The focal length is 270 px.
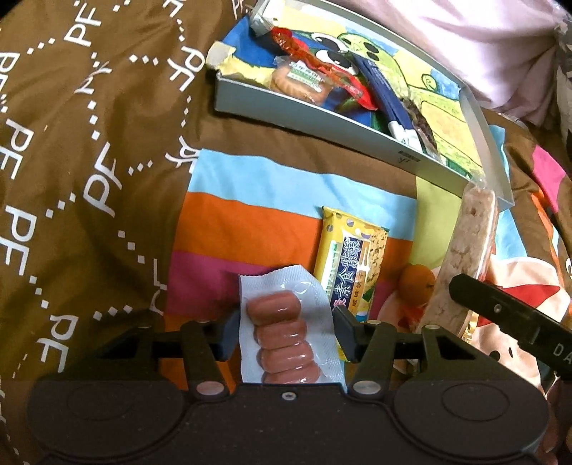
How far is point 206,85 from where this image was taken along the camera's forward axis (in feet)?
0.545

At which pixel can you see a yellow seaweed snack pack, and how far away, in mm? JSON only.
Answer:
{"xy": [349, 265], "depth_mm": 183}

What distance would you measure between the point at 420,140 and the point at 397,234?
0.106 metres

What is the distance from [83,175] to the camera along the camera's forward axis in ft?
0.348

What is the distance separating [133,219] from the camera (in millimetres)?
137

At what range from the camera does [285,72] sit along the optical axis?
7.31 inches

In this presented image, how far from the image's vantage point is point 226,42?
0.536ft

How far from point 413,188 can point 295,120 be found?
13.0cm

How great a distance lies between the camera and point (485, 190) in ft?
0.486

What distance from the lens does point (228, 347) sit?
10.1cm

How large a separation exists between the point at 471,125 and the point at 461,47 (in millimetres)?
154

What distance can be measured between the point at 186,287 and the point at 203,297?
0.041 ft

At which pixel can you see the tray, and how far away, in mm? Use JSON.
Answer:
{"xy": [322, 111], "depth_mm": 177}

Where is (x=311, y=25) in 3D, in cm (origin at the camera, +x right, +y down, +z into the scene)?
(3.0, -29.3, 26.4)

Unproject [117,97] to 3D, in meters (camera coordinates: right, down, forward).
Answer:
(-0.096, -0.084, 0.110)

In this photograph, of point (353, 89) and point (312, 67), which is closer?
point (312, 67)

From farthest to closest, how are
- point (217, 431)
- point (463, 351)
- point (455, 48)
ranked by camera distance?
point (455, 48) > point (463, 351) > point (217, 431)

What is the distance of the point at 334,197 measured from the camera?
20.5cm

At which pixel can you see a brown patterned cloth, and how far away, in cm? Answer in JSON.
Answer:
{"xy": [89, 161], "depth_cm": 10.6}

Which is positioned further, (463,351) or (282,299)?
(282,299)
